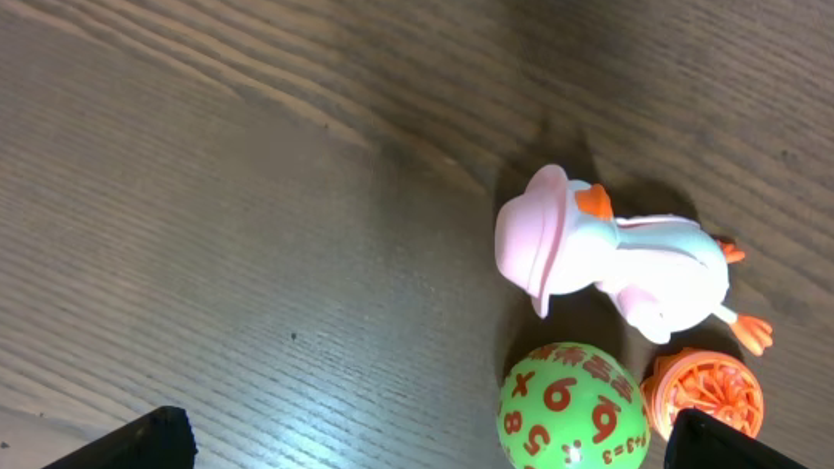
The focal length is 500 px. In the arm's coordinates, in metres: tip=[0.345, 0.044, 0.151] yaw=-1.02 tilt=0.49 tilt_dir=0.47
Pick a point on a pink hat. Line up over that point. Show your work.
Pink hat: at (532, 232)
Going straight down, the gripper lands at: (405, 334)
Error right in the image ≈ 0.055 m
Error up in the image ≈ 0.049 m
Image right, in the arm's axes = (cos(yaw), sin(yaw)) = (cos(-1.02), sin(-1.02)) = (0.523, -0.852)
Image up, in the arm's axes = (-sin(yaw), cos(yaw)) = (0.852, 0.523)
Move = error right * image right + error up * image up = 0.055 * (0.523, -0.852) + 0.049 * (0.852, 0.523) = (0.071, -0.021) m
Target = tip + move = (0.345, 0.044) + (0.071, -0.021) = (0.416, 0.023) m
Length of the move = sqrt(0.071^2 + (-0.021)^2) = 0.074 m
Lined up before moving (within 0.02 m)? 0.074 >= 0.02, so no
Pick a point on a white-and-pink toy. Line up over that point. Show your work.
White-and-pink toy: at (652, 259)
Going straight down, the gripper lands at: (405, 334)
Error right in the image ≈ 0.106 m
Error up in the image ≈ 0.037 m
Image right, in the arm's axes = (cos(yaw), sin(yaw)) = (cos(-1.02), sin(-1.02)) = (0.523, -0.852)
Image up, in the arm's axes = (-sin(yaw), cos(yaw)) = (0.852, 0.523)
Move = error right * image right + error up * image up = 0.106 * (0.523, -0.852) + 0.037 * (0.852, 0.523) = (0.087, -0.071) m
Target = tip + move = (0.345, 0.044) + (0.087, -0.071) = (0.432, -0.027) m
Length of the move = sqrt(0.087^2 + (-0.071)^2) = 0.112 m
Lined up before moving (within 0.02 m)? 0.112 >= 0.02, so no
